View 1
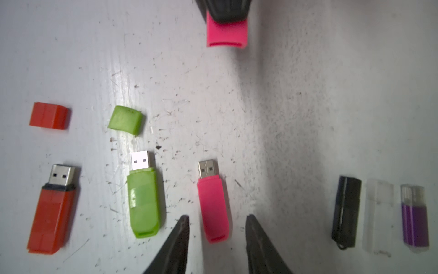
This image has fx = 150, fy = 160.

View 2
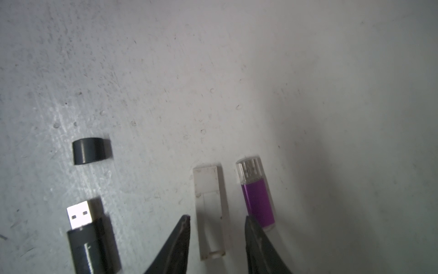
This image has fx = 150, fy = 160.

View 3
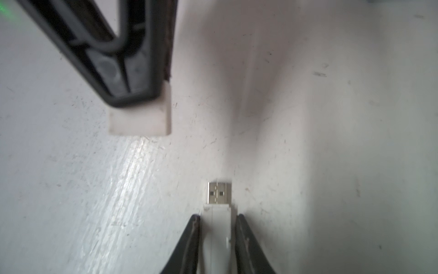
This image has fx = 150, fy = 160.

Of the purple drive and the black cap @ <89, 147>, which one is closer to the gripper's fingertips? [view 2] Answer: the purple drive
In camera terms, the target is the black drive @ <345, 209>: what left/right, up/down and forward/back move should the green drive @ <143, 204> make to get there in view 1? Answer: 0.156 m to the right, then 0.011 m down, then 0.017 m forward
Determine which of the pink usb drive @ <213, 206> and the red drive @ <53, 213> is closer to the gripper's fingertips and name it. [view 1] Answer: the pink usb drive
